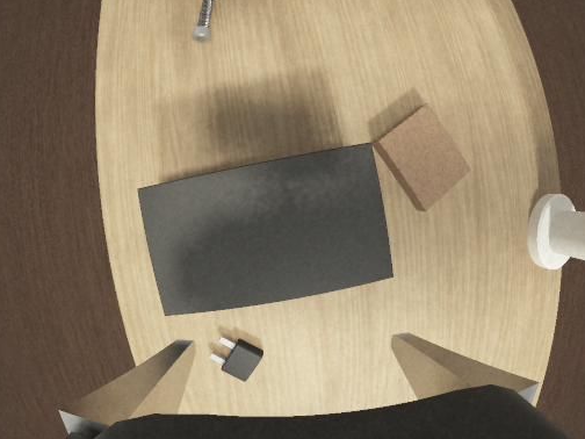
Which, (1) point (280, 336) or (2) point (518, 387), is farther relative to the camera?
(1) point (280, 336)

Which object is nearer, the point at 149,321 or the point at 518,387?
the point at 518,387

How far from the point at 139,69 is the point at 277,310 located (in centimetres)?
27.8

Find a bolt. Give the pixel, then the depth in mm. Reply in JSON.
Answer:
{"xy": [206, 14], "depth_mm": 239}

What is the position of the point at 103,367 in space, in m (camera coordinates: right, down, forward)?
(-0.829, 0.690, 1.070)

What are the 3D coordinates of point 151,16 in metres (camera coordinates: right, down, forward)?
(-0.149, -0.218, 0.249)

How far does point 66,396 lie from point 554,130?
2.805m

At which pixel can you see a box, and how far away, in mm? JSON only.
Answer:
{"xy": [267, 231], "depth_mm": 189}

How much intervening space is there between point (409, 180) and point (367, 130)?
0.061 meters

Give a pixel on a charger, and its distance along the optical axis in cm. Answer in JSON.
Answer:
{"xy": [239, 358], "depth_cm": 26.4}

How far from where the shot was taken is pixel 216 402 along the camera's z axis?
0.283 m

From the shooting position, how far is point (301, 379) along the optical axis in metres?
0.284

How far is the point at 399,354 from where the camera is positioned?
0.104 meters

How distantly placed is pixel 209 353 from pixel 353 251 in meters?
0.188

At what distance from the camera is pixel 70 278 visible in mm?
1034

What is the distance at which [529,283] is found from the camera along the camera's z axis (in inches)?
11.34

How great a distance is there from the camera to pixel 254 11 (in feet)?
0.834

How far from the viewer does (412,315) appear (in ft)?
0.928

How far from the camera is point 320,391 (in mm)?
286
